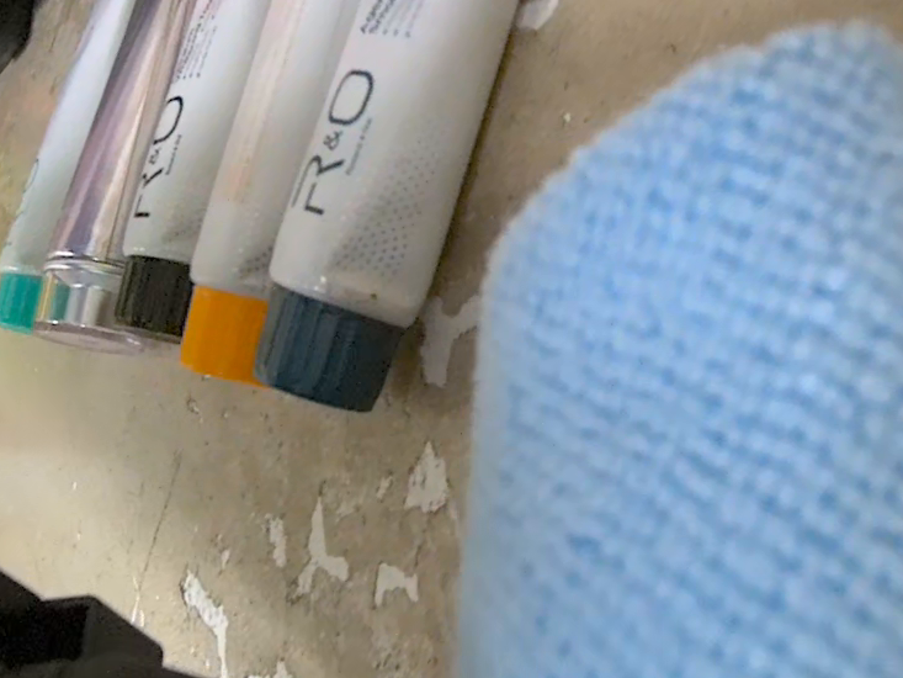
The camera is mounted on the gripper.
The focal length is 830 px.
Does the blue cloth at (779, 388) come before or after the image centre in a right-to-left scan?
Options: before | after
before
Scanning this image right to left, as in Arabic, would you reach the blue cloth at (779, 388) before or after the centre?
Options: after | before
before
